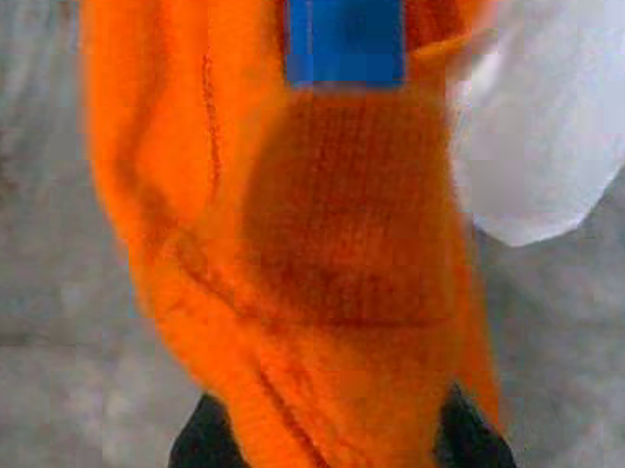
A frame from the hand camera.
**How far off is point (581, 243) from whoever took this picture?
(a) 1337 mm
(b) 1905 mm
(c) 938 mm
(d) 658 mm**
(c) 938 mm

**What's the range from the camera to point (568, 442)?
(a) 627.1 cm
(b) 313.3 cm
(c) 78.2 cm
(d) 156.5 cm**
(c) 78.2 cm

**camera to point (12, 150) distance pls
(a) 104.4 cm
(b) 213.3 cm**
(a) 104.4 cm

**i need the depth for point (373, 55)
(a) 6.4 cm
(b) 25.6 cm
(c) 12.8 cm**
(a) 6.4 cm

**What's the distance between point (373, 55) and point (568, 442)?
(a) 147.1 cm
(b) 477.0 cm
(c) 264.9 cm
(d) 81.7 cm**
(d) 81.7 cm

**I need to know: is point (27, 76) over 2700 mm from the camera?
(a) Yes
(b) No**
(b) No

